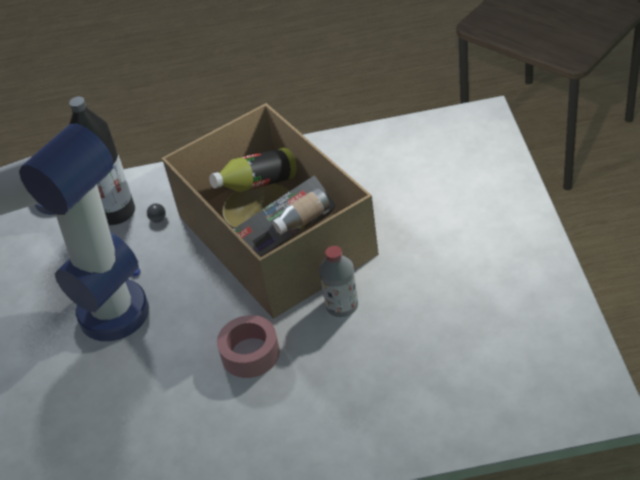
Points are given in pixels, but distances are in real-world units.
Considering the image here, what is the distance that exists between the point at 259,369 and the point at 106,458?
319 millimetres

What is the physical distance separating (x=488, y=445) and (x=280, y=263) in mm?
509

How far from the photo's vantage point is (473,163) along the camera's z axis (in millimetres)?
2354

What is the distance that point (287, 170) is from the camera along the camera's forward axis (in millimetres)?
2277

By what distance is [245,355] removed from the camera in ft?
6.555

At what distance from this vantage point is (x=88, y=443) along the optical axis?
1961mm

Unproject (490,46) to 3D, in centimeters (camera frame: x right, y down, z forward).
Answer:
(49.9, -56.6, 315.2)

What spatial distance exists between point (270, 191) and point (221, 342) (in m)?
0.421

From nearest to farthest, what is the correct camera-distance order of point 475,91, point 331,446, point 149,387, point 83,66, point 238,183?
point 331,446, point 149,387, point 238,183, point 475,91, point 83,66

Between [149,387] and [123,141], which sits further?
[123,141]

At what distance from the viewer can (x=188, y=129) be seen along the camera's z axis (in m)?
3.761

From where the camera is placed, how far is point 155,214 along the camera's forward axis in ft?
7.583

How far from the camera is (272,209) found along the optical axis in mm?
2141

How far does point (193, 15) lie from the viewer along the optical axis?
4247 millimetres

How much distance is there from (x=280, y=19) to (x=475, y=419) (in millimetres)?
2577

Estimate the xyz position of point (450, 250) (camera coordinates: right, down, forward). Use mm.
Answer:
(264, 21, 2184)

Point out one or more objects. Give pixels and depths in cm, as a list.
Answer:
- bottle [302,211]: 209.6 cm

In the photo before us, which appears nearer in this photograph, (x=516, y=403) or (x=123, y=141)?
(x=516, y=403)
